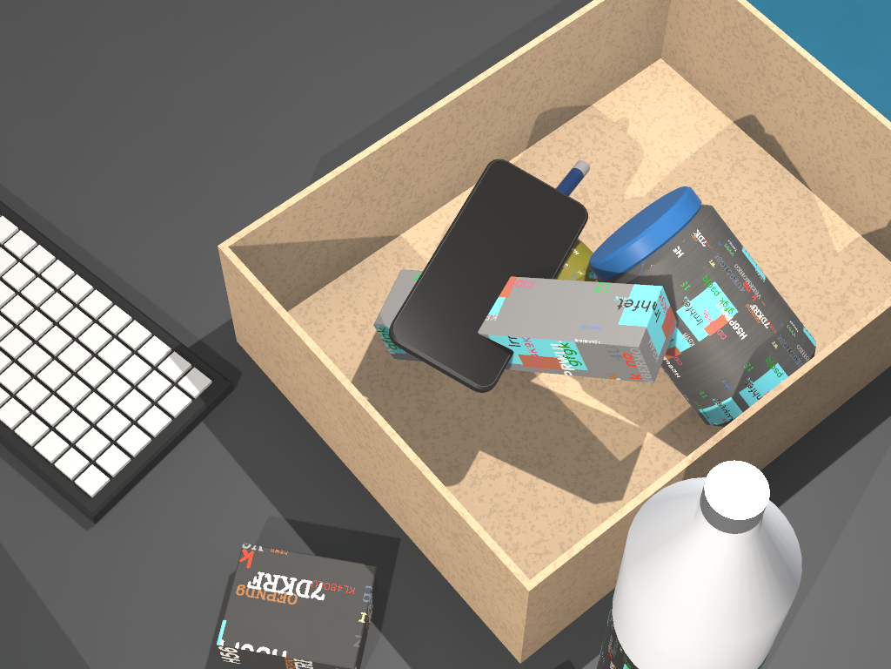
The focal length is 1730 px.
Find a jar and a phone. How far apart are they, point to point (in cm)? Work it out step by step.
Jar: pixel (708, 305), depth ≈ 107.6 cm
Phone: pixel (480, 267), depth ≈ 110.3 cm
Difference across the image ≈ 14.4 cm
Depth difference = 110.3 − 107.6 = 2.7 cm
Total distance = √(difference across the image² + depth difference²) = √(14.4² + 2.7²) = 14.7 cm
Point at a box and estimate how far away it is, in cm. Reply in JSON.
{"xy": [566, 326], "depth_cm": 106.0}
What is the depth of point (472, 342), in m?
1.080
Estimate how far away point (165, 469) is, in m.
1.143
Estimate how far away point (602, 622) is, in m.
1.090
